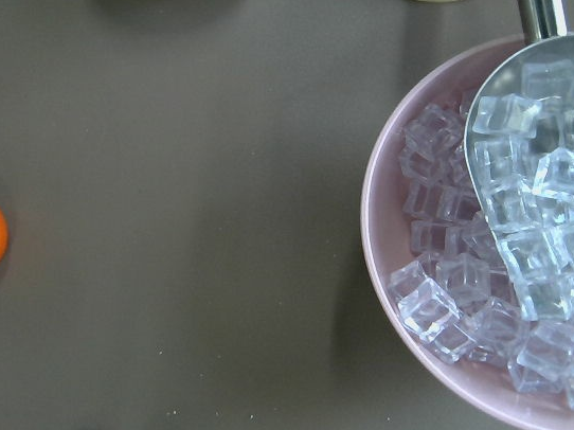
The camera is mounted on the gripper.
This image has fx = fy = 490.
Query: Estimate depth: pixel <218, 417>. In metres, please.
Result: 0.325 m
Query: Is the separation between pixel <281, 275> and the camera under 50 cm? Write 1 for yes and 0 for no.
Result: 1
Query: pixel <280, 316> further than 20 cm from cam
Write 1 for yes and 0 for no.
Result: 1
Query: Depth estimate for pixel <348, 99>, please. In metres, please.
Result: 0.361 m
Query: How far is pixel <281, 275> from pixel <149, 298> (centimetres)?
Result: 9.3 cm
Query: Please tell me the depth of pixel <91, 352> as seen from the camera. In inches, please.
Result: 13.3 in
